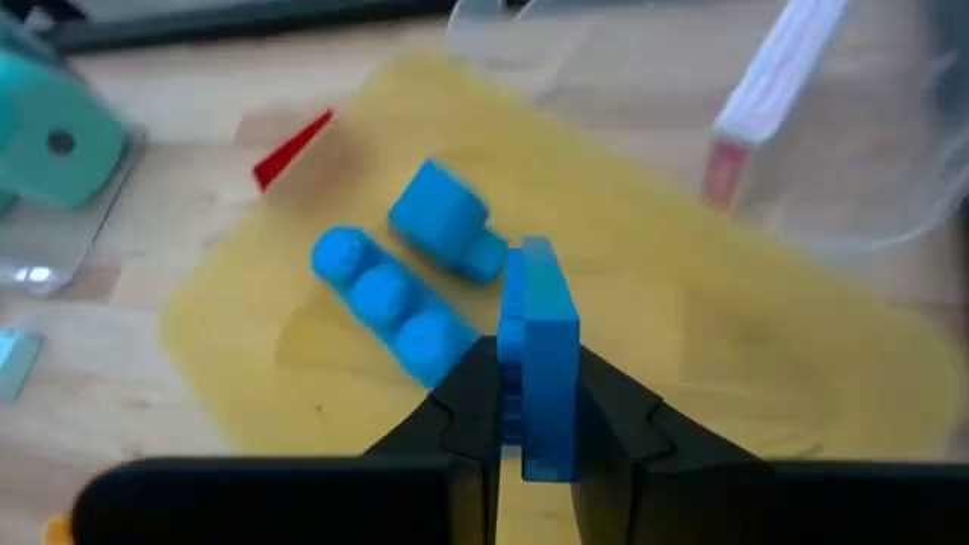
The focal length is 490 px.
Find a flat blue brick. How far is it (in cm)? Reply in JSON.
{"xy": [538, 351], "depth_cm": 8.2}
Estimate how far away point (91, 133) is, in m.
0.350
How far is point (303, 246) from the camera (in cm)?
30.2
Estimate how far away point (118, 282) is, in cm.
33.6
